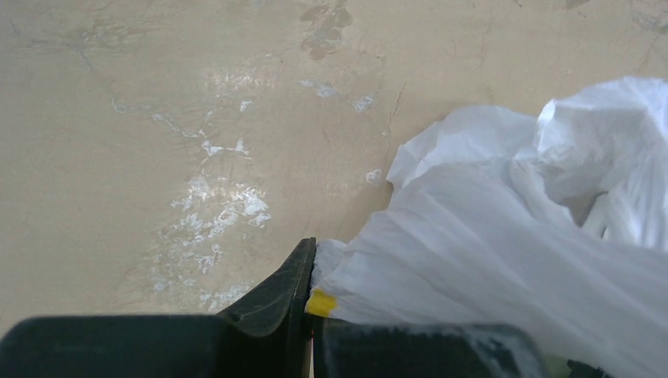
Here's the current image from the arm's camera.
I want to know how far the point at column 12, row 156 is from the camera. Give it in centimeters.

30.1cm

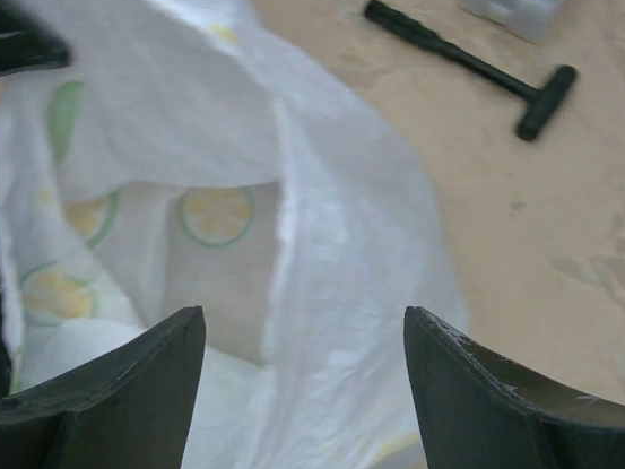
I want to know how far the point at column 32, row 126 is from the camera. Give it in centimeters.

29.9cm

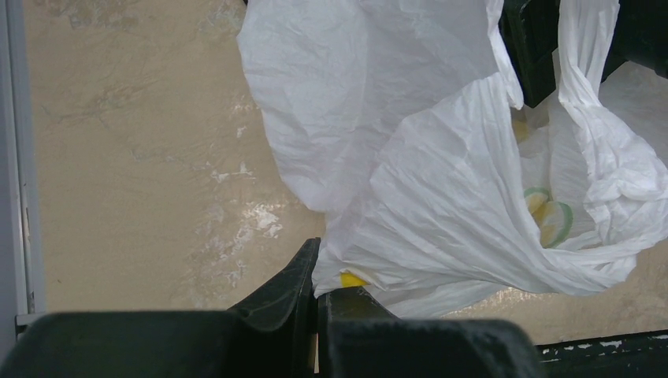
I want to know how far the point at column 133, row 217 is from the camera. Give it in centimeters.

33.3cm

